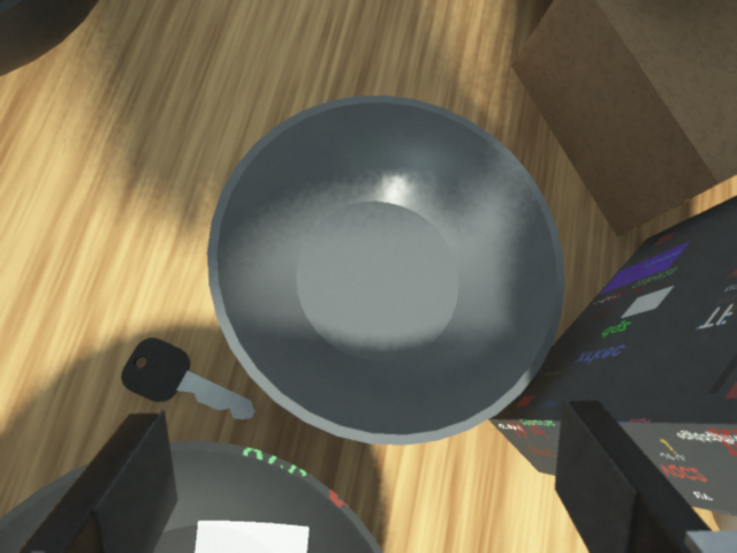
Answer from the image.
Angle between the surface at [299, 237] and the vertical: 58°
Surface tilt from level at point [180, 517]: 33°
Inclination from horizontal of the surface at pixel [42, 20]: 79°
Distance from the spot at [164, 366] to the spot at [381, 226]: 3.7 inches
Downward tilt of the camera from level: 72°
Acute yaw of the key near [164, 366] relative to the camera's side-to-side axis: 24°
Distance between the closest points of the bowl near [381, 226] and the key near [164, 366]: 0.8 inches
